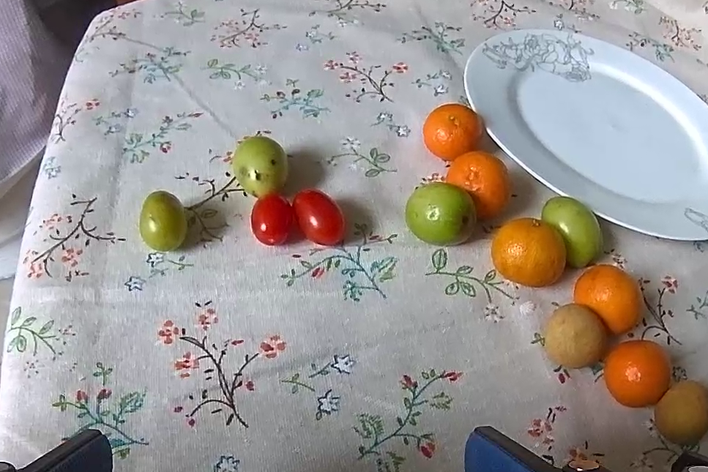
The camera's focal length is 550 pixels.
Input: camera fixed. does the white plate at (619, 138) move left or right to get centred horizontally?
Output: Left
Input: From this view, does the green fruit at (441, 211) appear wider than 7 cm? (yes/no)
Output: No
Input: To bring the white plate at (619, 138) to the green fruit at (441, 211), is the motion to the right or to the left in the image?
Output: Left
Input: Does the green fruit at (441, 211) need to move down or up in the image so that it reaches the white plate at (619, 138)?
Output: Up
